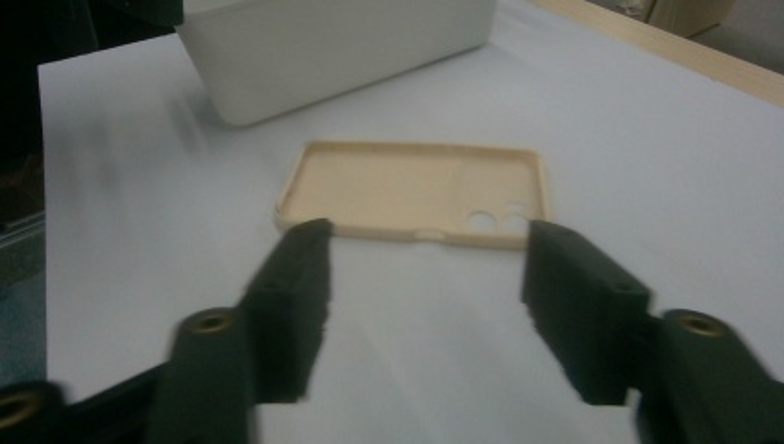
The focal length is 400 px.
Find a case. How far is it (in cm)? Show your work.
Location: (416, 193)
Edge pixels: (289, 184), (543, 201)
Span in the image = sqrt((543 - 289)^2 + (201 - 184)^2) = 255 px
Physical span: about 17.0 cm
Distance = focal length * physical span / span in the image = 400 * 17.0 / 255 = 26.7 cm
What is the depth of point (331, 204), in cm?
26.5
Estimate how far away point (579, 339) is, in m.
0.077
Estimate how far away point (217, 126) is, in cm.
32.9
